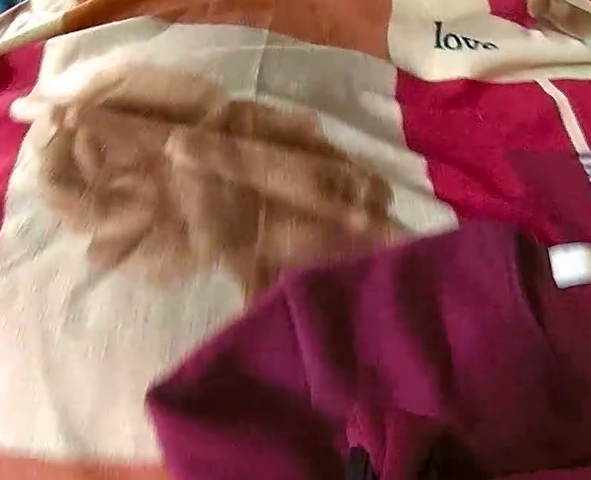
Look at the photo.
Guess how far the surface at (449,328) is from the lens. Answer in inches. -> 7.1 in
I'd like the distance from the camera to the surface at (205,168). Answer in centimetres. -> 22.9 cm
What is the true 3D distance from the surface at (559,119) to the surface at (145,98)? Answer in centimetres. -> 28.0 cm
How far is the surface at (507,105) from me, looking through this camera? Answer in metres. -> 0.304 m
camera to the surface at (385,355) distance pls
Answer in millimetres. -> 170 mm
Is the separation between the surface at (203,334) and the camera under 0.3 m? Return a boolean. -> true
